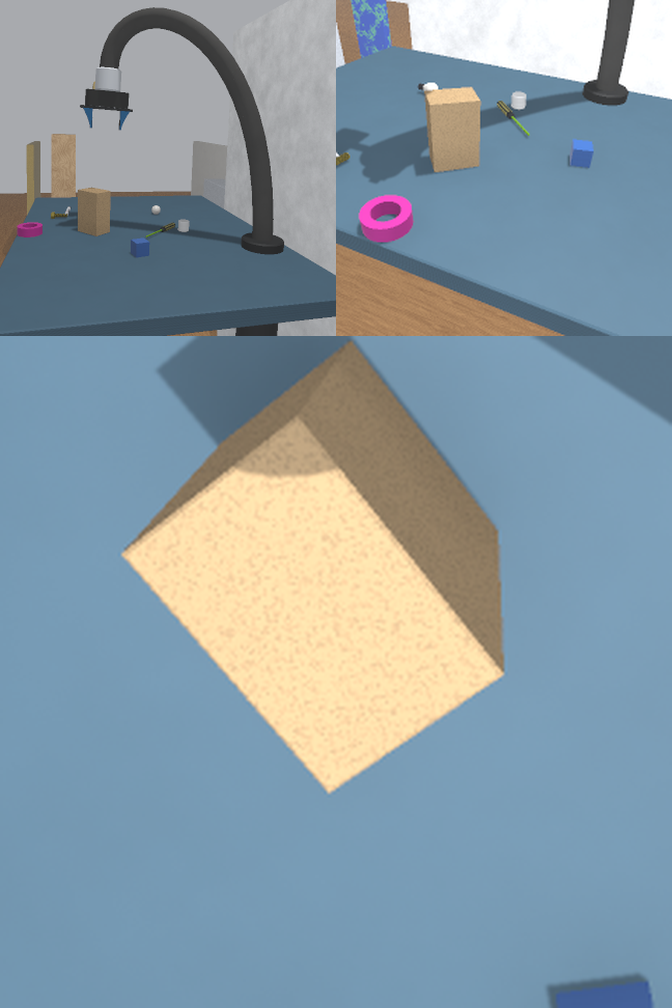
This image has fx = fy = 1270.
1. Is the box at column 334, row 572 less than 50 cm out from the lens?
Yes
2. How far does point column 21, row 447 lie from the point of view of this shot, in cm? Digits only.
33.8
3. distance from camera to point column 464, row 462, in cm? Digits only.
32.6
4. Of point column 116, row 710 and point column 392, row 412, which lies nearer to the camera?
point column 392, row 412
5. Please report the distance between the lens and point column 346, row 728. Answer in cm. Digits only.
24.8
6. Distance of point column 116, row 710 relative to the box at column 334, row 572, in cm? Digits only.
14.5
